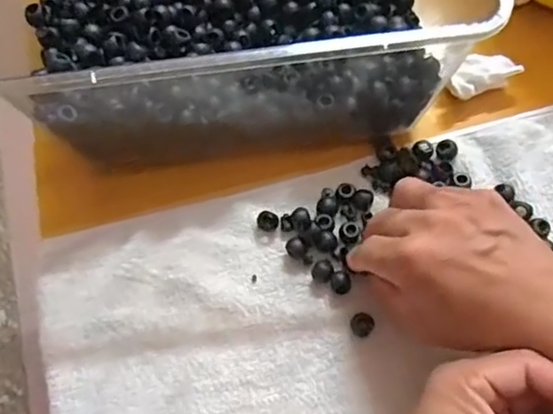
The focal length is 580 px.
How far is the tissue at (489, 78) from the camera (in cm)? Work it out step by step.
Edges: (449, 92), (522, 65)
Physical size: about 6.0 cm
Apparent size = sqrt((522 - 449)^2 + (92 - 65)^2) = 78 px
Depth = focal length * physical size / apparent size = 580 * 6.0 / 78 = 44.6 cm
